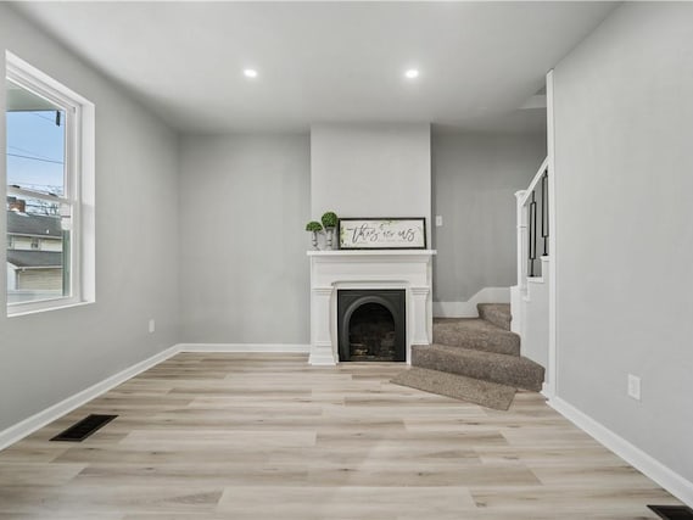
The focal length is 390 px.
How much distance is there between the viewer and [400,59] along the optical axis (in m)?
2.79

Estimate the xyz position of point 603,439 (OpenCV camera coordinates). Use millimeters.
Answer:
(1496, 1043, 2278)

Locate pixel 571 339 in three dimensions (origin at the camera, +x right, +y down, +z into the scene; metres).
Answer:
(1.53, 0.54, 2.65)

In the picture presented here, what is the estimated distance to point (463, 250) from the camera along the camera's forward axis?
15.2 ft

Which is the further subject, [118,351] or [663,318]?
[118,351]

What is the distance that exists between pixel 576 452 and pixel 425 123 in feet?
10.5

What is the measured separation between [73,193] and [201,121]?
1.62 metres

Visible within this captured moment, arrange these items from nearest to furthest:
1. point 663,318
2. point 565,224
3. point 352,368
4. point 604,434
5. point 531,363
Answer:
point 663,318
point 604,434
point 565,224
point 531,363
point 352,368

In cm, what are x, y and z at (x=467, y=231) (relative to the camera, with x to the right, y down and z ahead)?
(143, -33, 463)

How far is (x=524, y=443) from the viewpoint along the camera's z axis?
2.25 metres

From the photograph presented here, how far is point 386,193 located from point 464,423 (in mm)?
2421

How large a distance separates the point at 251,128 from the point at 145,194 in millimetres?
1336

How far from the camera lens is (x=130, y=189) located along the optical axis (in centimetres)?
347

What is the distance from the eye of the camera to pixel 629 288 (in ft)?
6.95

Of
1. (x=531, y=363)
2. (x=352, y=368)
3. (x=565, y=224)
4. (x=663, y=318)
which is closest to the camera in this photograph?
(x=663, y=318)

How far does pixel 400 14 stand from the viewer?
228cm

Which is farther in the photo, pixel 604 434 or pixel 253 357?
pixel 253 357

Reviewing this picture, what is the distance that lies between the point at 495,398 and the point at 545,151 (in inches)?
123

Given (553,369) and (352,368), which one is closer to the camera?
(553,369)

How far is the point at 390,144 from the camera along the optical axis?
412 cm

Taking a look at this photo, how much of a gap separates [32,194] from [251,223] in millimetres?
2264

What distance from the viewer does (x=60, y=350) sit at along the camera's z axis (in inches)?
101

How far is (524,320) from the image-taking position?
11.3 ft
